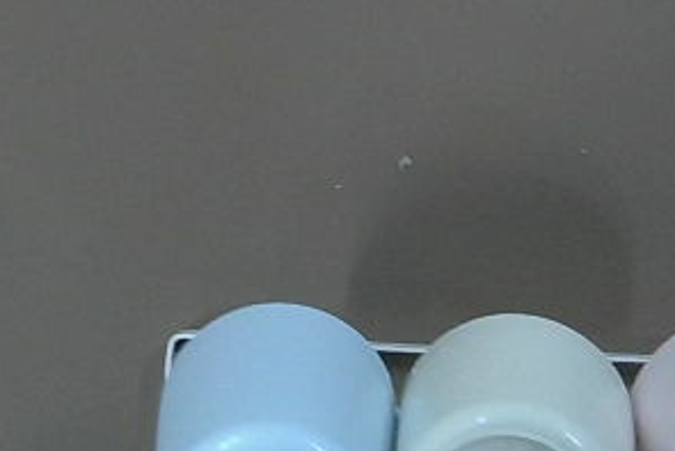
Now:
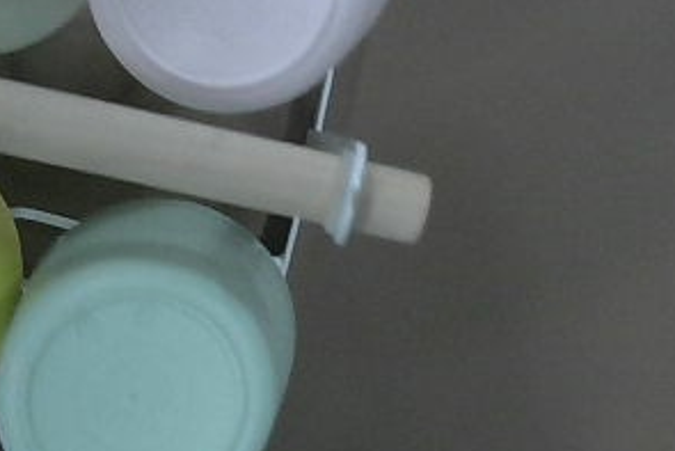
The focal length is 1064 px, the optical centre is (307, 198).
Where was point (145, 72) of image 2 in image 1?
out of view
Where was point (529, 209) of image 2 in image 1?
out of view
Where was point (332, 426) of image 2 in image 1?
out of view
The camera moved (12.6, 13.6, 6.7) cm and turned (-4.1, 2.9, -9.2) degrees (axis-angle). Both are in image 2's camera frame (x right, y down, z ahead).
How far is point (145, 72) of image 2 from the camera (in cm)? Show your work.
Same point in image 1: out of view, so can't triangulate
Estimated depth ≈ 22.0 cm
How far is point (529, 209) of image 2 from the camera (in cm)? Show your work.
Same point in image 1: out of view, so can't triangulate
Estimated depth ≈ 38.2 cm
